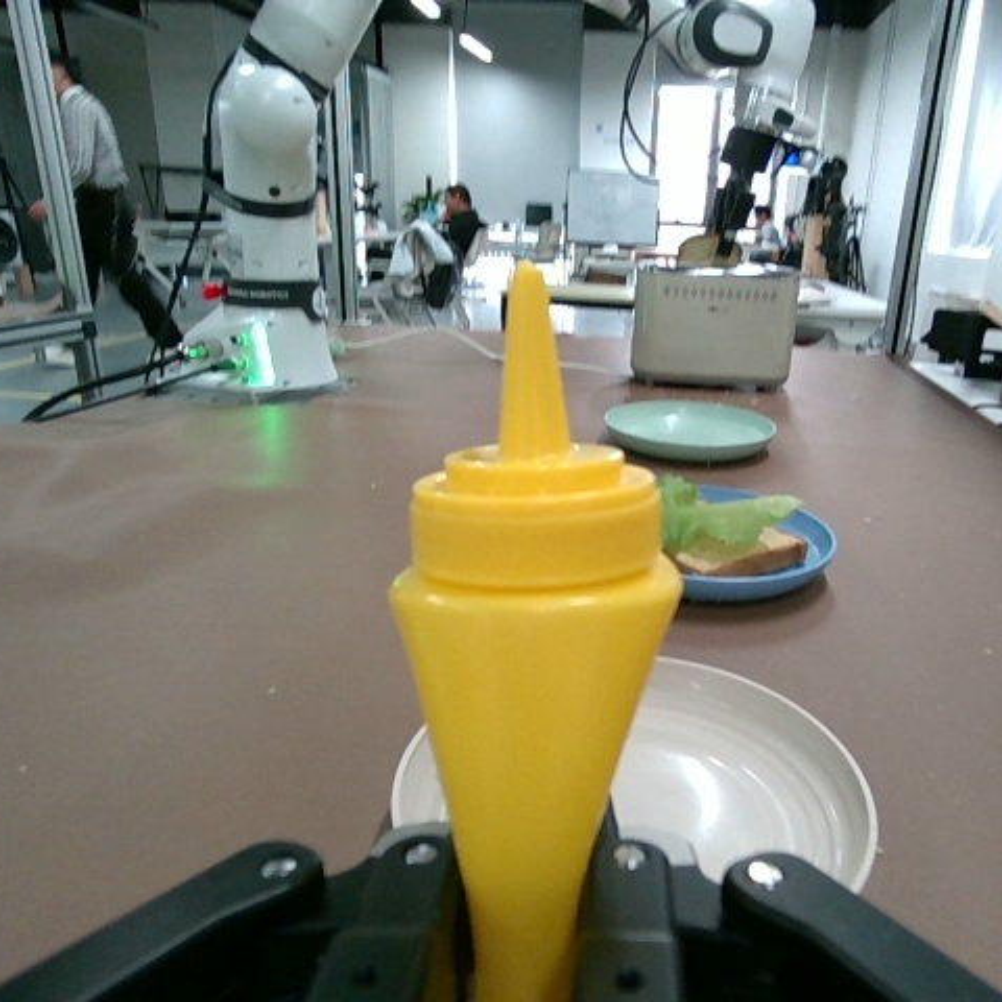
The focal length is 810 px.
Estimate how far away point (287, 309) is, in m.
1.053
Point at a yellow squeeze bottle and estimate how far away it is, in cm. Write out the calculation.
Location: (535, 600)
Edges: (391, 601), (648, 672)
Size in the image = sqrt((648 - 391)**2 + (672 - 601)**2) = 267 px
Real size ~ 3.6 cm
Depth = focal length * real size / size in the image = 810 * 3.6 / 267 = 10.9 cm
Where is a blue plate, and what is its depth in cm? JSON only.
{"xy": [758, 585], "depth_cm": 53.6}
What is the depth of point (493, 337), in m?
1.642
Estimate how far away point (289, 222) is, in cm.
102.2
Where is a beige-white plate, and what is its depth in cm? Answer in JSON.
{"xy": [731, 767], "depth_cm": 37.8}
